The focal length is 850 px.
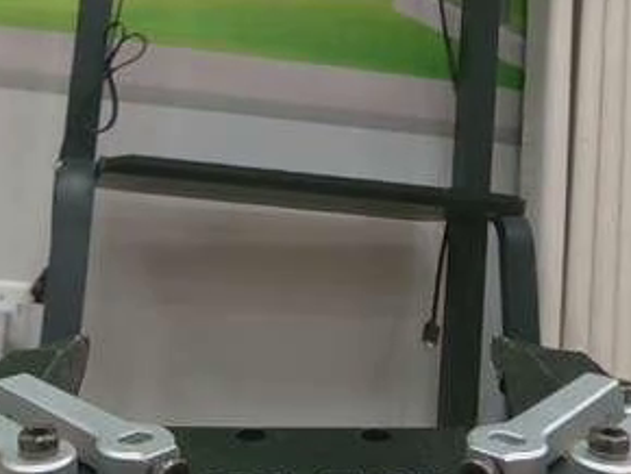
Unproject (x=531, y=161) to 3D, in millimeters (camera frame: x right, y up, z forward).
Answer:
(295, 105, 1189)

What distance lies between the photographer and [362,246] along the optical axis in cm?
121.3

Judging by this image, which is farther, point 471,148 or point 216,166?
point 471,148

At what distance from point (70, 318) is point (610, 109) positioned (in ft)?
2.472

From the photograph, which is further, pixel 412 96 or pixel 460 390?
pixel 412 96

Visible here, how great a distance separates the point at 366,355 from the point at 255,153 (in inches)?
12.64

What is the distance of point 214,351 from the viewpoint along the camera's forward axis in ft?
3.799

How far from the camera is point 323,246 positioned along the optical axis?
47.14 inches

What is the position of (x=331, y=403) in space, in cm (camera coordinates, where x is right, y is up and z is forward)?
(2.0, -22.6, 120.1)

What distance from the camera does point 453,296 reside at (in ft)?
3.717

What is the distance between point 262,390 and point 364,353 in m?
0.152

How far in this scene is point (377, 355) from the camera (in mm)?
1219

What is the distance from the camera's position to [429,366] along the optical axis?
1.239 metres

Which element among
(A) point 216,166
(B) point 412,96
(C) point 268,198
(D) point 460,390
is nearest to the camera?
(A) point 216,166

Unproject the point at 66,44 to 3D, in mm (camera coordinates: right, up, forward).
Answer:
(-334, 258, 1102)

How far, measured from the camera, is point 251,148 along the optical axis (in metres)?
1.170

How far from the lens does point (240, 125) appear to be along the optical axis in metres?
1.166

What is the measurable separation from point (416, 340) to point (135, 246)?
0.416m

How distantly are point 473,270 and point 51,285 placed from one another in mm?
546

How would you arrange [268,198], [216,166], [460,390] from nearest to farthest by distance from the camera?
[216,166]
[268,198]
[460,390]

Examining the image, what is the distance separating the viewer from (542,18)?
1182 mm

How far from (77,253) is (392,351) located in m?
0.528
